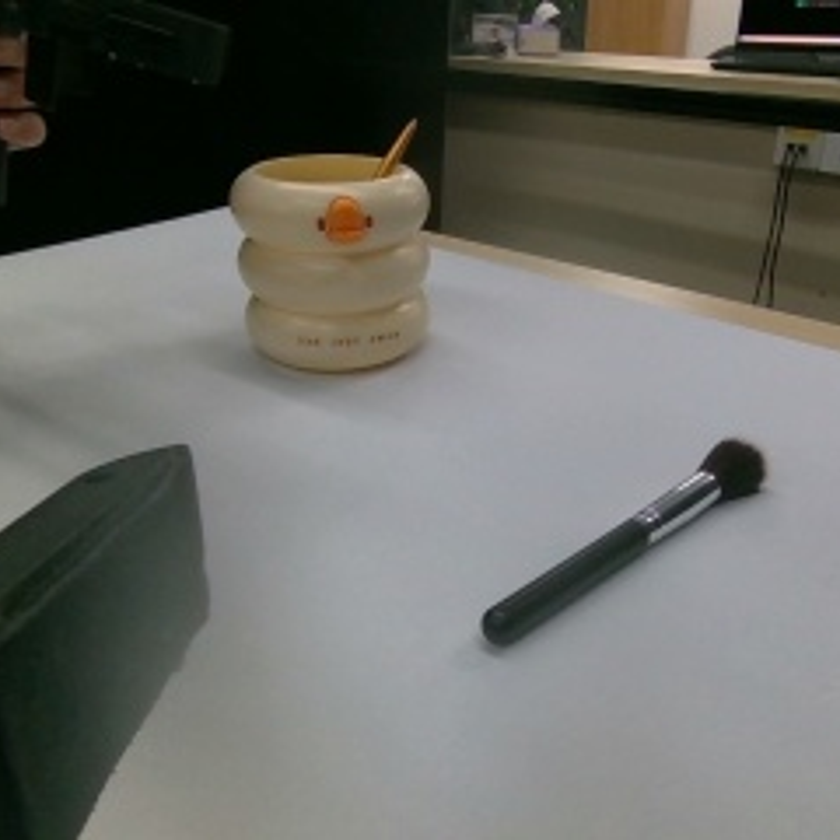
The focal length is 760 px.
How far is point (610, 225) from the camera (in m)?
1.683
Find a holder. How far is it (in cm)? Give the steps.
Pixel: (334, 264)
Edge pixels: (239, 262), (428, 262)
Span in the image = 428 - 239 = 189 px
True span ≈ 9.7 cm
Depth = focal length * true span / span in the image = 760 * 9.7 / 189 = 39.0 cm
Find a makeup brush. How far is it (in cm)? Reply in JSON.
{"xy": [621, 540], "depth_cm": 27.0}
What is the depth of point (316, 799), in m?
0.190
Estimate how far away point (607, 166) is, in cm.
163.6
